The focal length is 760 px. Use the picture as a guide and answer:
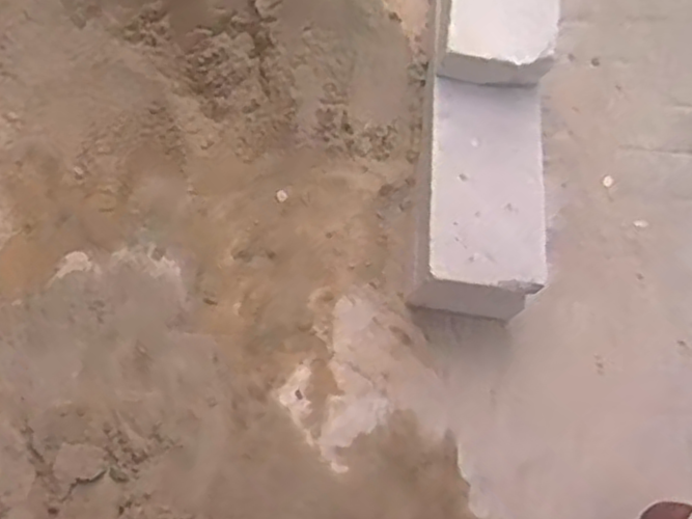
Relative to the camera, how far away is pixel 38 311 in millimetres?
1295

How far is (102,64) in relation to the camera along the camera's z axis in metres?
1.411

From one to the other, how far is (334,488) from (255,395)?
19.9 centimetres

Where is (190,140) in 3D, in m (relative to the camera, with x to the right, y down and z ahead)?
(-0.304, -0.229, 1.454)

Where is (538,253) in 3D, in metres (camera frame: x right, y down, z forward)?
(0.307, -0.009, 1.262)

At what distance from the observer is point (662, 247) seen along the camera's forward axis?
4.644ft

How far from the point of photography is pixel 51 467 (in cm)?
120.4

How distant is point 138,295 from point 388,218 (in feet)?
1.553

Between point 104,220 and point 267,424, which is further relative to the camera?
point 104,220

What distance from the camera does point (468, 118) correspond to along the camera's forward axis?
130.0 centimetres

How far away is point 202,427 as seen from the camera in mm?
1242

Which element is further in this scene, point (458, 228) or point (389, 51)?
point (389, 51)

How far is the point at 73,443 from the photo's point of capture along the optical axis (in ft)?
4.008

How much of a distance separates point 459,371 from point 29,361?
28.77 inches

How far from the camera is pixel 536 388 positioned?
1.313 m

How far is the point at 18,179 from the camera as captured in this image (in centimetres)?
136.7

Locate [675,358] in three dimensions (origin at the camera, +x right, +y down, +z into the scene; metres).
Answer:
(0.557, 0.170, 1.349)

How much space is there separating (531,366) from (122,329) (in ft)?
2.329

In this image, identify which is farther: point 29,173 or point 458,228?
point 29,173

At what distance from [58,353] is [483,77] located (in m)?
0.878

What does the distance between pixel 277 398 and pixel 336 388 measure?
0.100 metres
